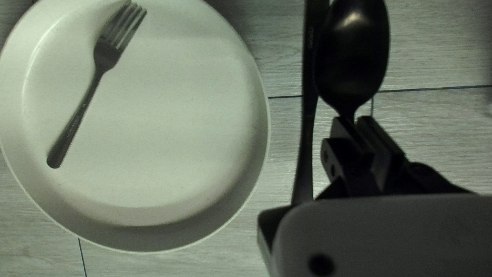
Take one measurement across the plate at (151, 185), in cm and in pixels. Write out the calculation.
True size ≈ 21.0 cm
Edge pixels: (134, 35), (134, 251)
Size in pixels = 251 - 35 = 216 px
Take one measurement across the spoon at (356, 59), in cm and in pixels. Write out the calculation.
True size ≈ 3.9 cm
Edge pixels: (314, 56), (387, 62)
Size in pixels = sqrt((387 - 314)^2 + (62 - 56)^2) = 73 px
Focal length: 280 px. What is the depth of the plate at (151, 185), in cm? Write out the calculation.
Depth = focal length * true size / size in pixels = 280 * 21.0 / 216 = 27.2 cm
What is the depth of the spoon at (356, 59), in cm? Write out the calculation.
Depth = focal length * true size / size in pixels = 280 * 3.9 / 73 = 15.0 cm
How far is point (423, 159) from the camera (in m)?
0.120
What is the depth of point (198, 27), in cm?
24.6
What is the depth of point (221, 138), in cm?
26.7
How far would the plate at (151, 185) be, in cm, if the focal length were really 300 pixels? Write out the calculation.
Depth = focal length * true size / size in pixels = 300 * 21.0 / 216 = 29.2 cm
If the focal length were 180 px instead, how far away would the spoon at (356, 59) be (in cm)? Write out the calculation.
Depth = focal length * true size / size in pixels = 180 * 3.9 / 73 = 9.6 cm
